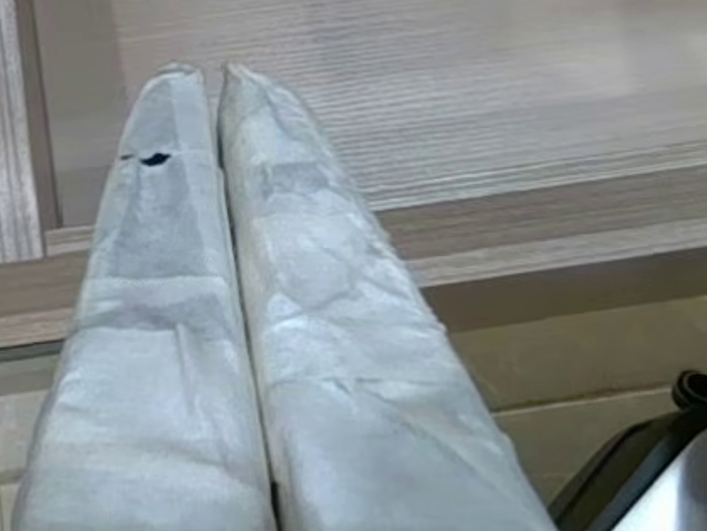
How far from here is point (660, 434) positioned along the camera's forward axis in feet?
1.546

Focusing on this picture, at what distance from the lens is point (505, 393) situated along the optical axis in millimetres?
702

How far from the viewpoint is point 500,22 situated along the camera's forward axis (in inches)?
17.97

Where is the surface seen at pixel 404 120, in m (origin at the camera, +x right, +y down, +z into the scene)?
(0.017, -0.057, 0.441)

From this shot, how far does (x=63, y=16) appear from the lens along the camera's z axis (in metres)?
0.417

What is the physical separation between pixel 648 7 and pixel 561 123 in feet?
0.210

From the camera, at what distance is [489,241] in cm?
23.2

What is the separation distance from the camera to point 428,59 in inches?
17.60

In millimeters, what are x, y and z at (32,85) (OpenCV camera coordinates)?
(-104, -58, 340)

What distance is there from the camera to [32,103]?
32.6cm

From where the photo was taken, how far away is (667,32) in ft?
1.547

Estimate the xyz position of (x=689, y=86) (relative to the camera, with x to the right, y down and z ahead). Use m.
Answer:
(0.129, -0.072, 0.470)

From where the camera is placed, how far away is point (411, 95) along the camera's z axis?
443mm
